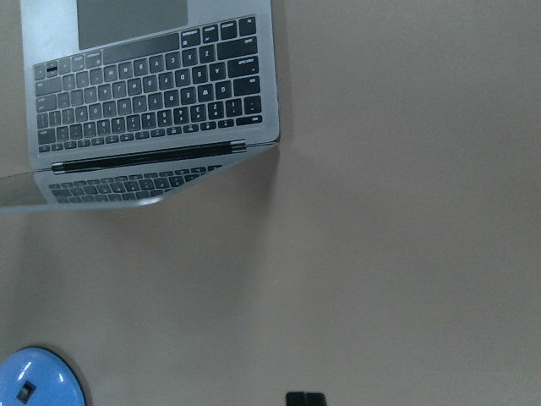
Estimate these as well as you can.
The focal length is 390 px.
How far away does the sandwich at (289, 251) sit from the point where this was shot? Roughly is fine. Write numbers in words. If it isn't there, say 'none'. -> none
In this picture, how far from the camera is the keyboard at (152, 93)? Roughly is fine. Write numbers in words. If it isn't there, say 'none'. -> forty centimetres
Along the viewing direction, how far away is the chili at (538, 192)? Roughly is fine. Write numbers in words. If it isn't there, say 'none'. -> none
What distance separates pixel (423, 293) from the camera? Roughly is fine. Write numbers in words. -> thirty-three centimetres
